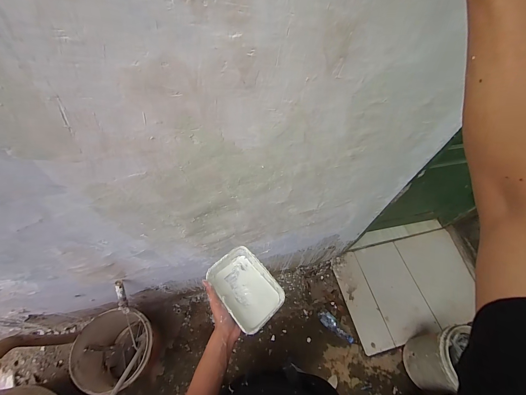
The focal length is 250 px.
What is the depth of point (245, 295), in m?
0.558
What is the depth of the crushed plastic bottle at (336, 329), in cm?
148.6
